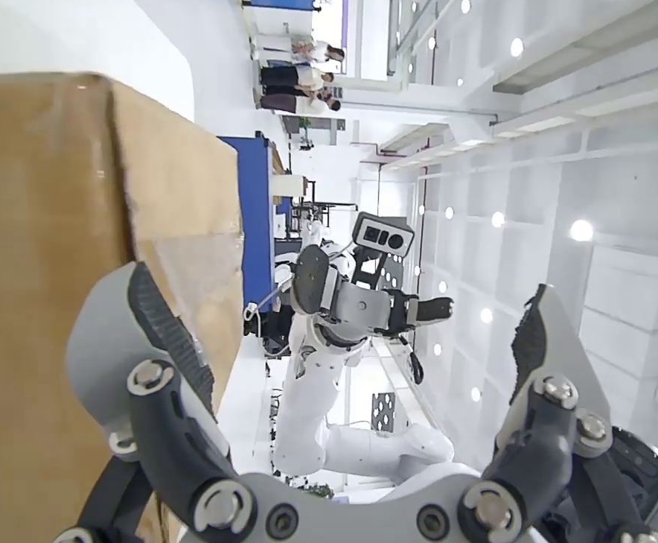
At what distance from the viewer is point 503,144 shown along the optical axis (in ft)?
19.816

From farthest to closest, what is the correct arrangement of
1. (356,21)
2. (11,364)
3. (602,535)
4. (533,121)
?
(356,21), (533,121), (11,364), (602,535)

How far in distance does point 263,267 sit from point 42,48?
99.4 cm

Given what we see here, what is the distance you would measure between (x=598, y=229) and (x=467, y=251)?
8.642ft

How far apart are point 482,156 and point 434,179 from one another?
1574mm

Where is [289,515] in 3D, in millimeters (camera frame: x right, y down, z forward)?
(-7, 43, 62)

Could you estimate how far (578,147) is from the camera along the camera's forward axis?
467.4 centimetres

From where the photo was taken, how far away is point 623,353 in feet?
13.498

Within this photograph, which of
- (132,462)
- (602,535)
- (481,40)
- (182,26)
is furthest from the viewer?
(481,40)

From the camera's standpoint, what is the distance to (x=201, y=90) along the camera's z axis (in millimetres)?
3253

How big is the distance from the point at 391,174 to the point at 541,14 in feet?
14.037

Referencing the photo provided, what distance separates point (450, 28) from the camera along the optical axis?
20.559ft

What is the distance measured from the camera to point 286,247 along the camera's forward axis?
3.010m

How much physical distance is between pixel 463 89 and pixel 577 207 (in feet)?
8.959

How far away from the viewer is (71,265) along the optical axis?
14.6 centimetres

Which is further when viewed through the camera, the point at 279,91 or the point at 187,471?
the point at 279,91

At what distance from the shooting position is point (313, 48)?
18.757 feet

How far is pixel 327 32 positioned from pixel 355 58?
0.672 meters

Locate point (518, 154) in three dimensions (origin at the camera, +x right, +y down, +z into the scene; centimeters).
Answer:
(318.0, -197.4, 572.0)

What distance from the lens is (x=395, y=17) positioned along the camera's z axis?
6.289m

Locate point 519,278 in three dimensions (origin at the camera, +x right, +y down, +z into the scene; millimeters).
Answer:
(3100, 107, 5562)

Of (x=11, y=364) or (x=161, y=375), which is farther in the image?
(x=11, y=364)

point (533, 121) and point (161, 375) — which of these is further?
point (533, 121)
